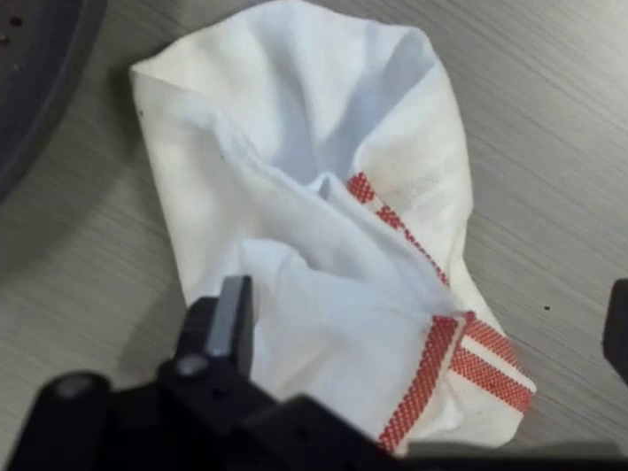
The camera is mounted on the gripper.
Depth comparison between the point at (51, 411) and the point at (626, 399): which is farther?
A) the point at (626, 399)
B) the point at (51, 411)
A
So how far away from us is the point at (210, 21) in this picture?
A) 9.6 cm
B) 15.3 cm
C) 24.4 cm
C
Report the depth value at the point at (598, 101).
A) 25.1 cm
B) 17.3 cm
A
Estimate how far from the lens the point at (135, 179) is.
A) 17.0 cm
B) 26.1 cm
B
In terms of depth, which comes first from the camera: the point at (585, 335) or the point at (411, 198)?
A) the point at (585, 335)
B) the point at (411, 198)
B
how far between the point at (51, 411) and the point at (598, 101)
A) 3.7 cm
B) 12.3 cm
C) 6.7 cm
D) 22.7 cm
D
